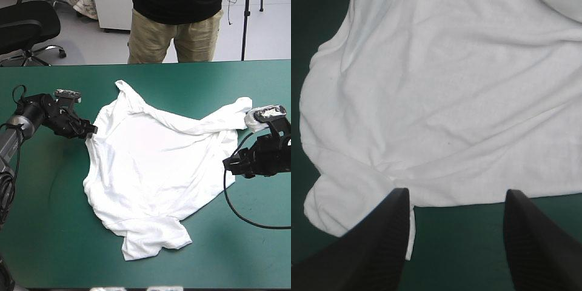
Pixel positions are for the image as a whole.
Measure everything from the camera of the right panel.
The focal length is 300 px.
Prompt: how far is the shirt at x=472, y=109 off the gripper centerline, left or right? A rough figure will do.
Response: right: 0.02 m

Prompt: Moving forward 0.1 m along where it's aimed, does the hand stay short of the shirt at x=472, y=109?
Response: yes

